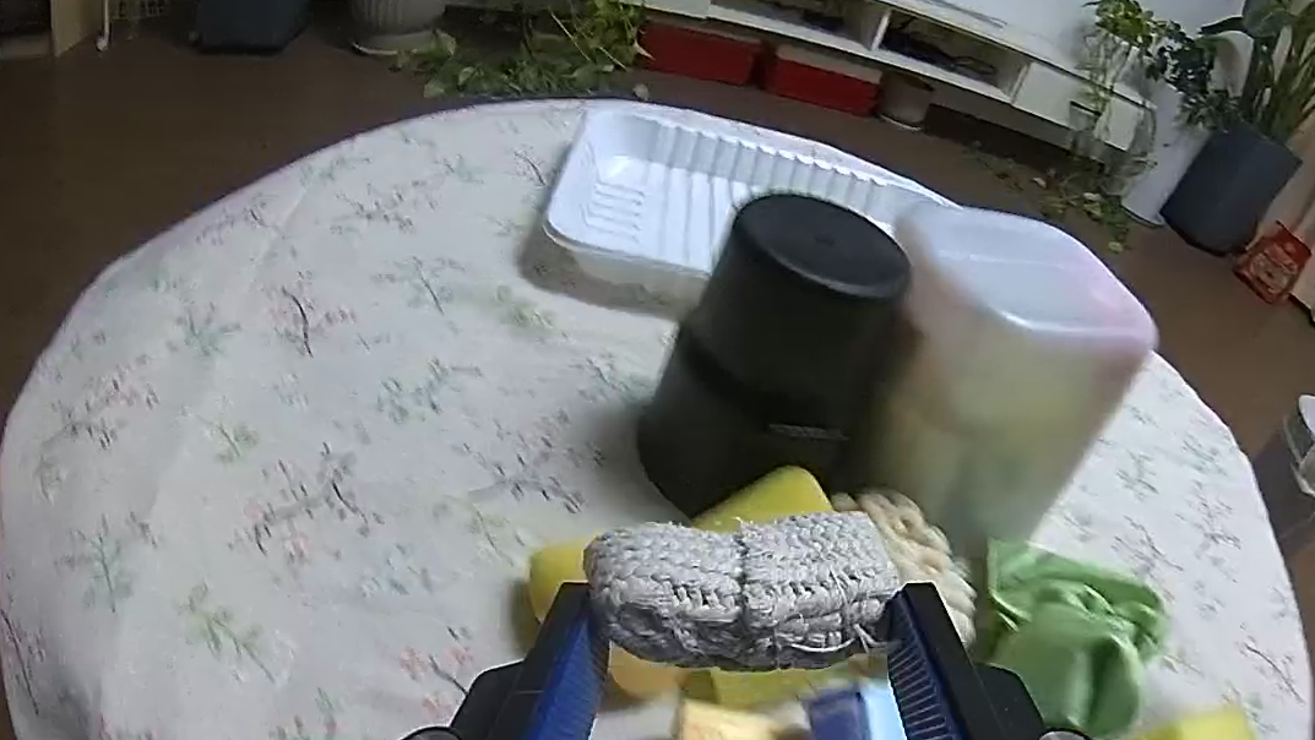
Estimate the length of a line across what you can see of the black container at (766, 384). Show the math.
True size ≈ 7.3 cm
Edge pixels: (682, 328), (869, 402)
Size in pixels = √((869 - 682)² + (402 - 328)²) = 201 px
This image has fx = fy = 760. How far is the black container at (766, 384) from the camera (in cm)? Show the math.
Depth = focal length · true size / size in pixels = 760 · 7.3 / 201 = 27.6 cm
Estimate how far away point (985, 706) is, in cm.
8.2
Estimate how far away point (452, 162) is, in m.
0.438
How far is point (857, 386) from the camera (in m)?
0.269
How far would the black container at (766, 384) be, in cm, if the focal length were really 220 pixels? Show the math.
Depth = focal length · true size / size in pixels = 220 · 7.3 / 201 = 8.0 cm
